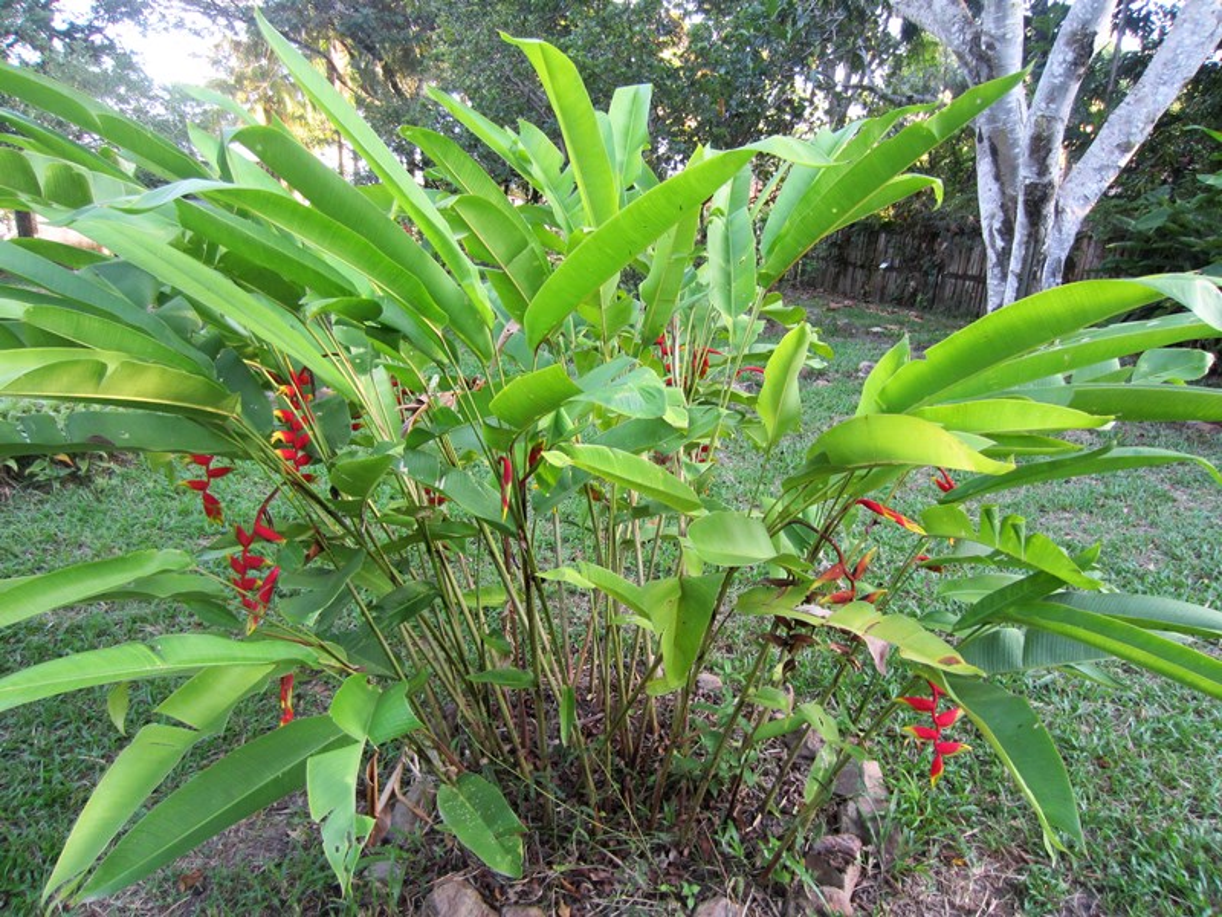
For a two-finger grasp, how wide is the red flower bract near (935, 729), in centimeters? About 9.9 cm.
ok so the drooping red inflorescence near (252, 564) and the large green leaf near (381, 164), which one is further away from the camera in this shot The drooping red inflorescence.
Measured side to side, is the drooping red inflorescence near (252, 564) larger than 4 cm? Yes.
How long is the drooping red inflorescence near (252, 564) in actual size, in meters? About 0.260 m.
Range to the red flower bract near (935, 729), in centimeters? About 149.1 cm.
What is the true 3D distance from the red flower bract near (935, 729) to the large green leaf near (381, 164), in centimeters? About 135.4 cm.
